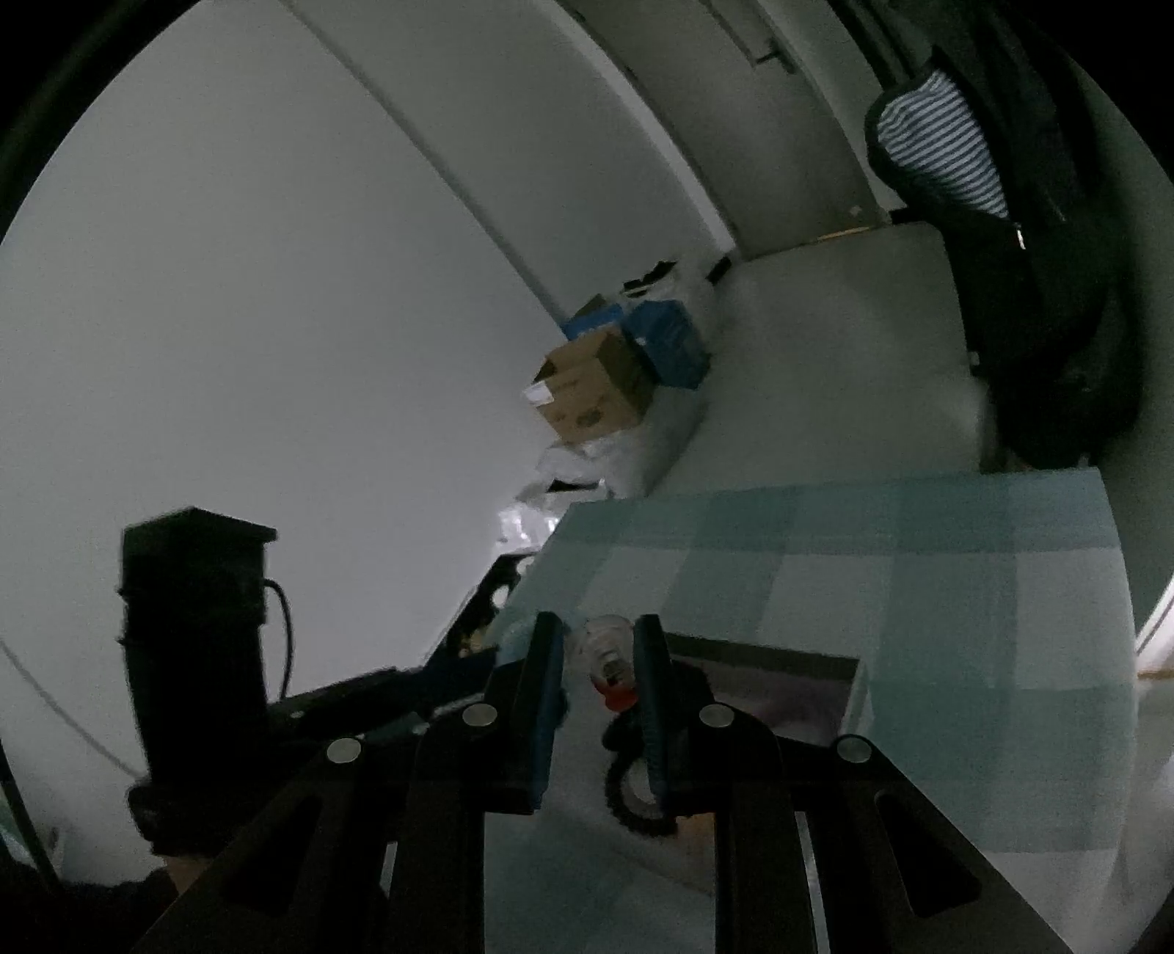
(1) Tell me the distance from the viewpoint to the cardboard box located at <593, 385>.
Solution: Approximately 1041 millimetres.
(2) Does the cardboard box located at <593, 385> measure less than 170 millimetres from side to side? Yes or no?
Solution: No.
